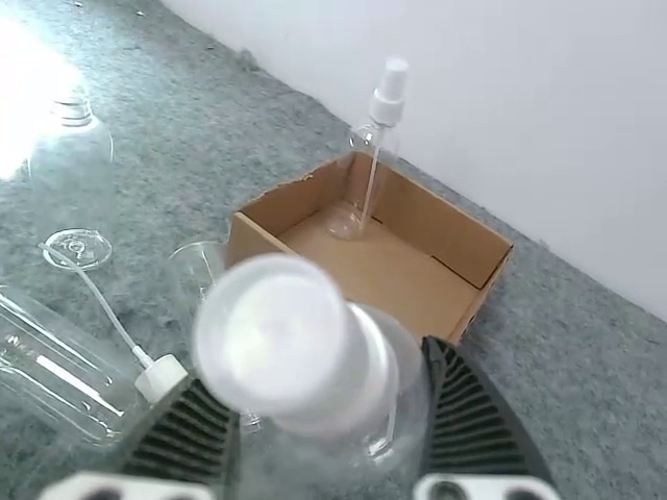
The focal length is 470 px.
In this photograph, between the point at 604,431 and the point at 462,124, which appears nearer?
the point at 604,431

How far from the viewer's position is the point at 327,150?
1.644 ft

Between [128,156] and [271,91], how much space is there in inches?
8.76

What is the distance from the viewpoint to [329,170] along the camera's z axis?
0.388 meters

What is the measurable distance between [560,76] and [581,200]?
0.118m

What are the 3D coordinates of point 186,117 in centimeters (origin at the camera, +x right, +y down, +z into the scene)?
(-15.5, -13.2, 46.3)

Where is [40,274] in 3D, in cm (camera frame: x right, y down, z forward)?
(-18.5, 1.4, 28.8)

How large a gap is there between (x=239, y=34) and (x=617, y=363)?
0.555 meters

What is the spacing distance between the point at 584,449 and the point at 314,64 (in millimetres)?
471

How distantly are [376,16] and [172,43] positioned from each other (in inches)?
10.05

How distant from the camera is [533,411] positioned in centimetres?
32.8

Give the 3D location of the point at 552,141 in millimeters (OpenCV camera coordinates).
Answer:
(198, -105, 447)

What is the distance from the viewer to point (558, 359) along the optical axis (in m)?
0.374

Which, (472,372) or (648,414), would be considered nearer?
(472,372)

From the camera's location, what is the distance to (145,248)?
12.91 inches

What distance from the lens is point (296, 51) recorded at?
563 mm

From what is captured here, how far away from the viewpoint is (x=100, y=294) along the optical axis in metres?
0.291

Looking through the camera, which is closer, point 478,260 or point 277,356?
point 277,356

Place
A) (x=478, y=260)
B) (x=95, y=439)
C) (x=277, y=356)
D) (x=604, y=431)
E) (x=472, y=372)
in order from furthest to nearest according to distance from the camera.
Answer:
(x=478, y=260) > (x=604, y=431) > (x=95, y=439) > (x=472, y=372) > (x=277, y=356)

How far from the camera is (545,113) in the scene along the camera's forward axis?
0.440 meters

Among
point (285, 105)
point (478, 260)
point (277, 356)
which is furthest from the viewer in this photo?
point (285, 105)

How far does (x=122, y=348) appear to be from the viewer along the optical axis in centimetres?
26.9

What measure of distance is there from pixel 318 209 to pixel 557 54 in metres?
0.250
